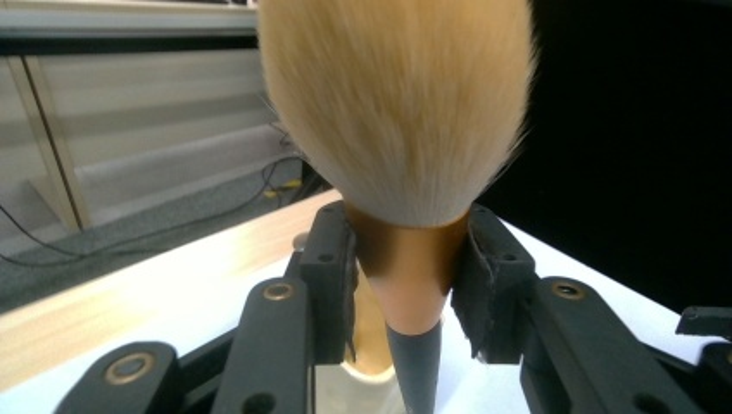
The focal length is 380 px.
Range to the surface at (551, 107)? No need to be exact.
~0.73m.

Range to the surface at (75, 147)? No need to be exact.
~1.19m.

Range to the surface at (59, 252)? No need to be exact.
~1.26m.

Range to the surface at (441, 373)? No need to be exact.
~0.33m.

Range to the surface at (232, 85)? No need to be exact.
~1.48m.

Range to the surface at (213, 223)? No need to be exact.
~1.51m.

